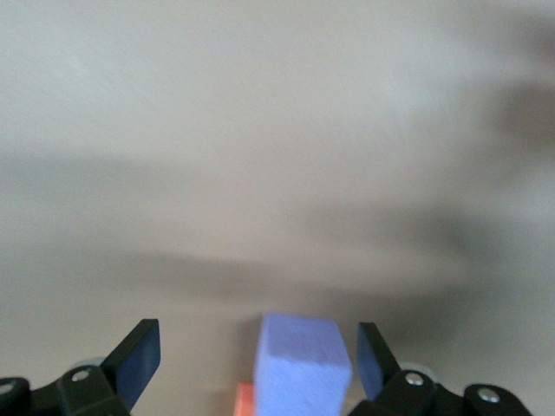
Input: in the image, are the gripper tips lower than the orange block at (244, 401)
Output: no
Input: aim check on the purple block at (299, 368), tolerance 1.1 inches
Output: no
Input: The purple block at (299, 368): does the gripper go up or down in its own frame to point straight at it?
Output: down
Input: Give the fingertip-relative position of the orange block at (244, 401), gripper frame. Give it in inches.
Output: left: 0.8, down: 4.2 and forward: 4.1
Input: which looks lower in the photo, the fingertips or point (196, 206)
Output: the fingertips
